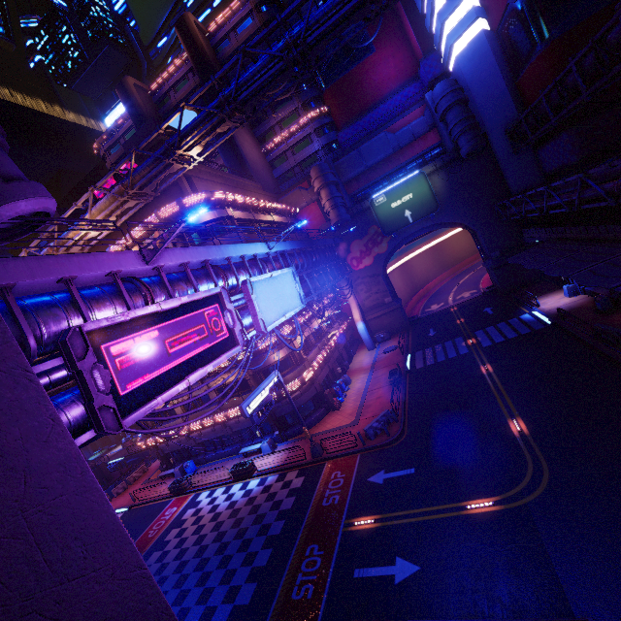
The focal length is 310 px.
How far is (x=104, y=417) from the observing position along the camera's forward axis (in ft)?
26.9

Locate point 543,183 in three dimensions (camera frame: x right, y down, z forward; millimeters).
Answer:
(21173, -11489, 28172)

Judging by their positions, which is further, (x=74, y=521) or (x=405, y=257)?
(x=405, y=257)

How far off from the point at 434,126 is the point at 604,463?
40.0 metres

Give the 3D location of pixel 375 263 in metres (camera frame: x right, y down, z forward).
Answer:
(9.22, -6.62, 43.69)

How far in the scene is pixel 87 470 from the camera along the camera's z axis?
21.2ft

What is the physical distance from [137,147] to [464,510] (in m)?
28.9

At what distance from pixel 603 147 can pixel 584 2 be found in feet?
37.5

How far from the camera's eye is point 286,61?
17.6 metres

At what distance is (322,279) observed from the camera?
106ft

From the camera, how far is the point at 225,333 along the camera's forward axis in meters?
13.9

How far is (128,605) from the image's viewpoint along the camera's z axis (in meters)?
6.16

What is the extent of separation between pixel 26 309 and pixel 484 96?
4438 cm

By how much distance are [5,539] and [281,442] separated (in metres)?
24.9

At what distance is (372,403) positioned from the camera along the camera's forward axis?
27.5 meters

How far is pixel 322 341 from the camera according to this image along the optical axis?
36.2 metres

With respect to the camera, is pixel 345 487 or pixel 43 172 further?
pixel 43 172

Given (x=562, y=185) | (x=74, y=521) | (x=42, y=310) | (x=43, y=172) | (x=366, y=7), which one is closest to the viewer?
(x=74, y=521)

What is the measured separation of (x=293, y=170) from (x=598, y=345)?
48441 mm

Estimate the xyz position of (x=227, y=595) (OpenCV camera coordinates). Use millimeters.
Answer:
(-4143, 14224, 15508)

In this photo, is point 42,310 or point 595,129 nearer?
point 42,310

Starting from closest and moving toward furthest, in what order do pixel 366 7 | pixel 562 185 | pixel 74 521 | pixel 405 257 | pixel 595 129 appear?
1. pixel 74 521
2. pixel 366 7
3. pixel 562 185
4. pixel 595 129
5. pixel 405 257

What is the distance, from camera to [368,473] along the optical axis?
1916 centimetres
